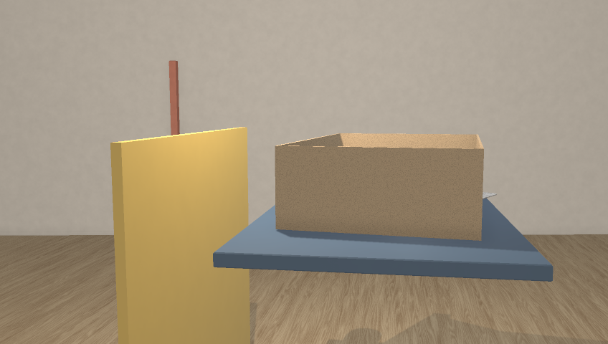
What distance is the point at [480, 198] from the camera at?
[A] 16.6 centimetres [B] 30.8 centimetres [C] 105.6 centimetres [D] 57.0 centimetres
[C]
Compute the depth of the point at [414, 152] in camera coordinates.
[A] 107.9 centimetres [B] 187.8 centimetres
[A]
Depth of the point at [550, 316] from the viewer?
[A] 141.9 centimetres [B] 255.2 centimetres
[B]
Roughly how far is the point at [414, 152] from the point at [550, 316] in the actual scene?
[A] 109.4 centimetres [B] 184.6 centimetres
[B]
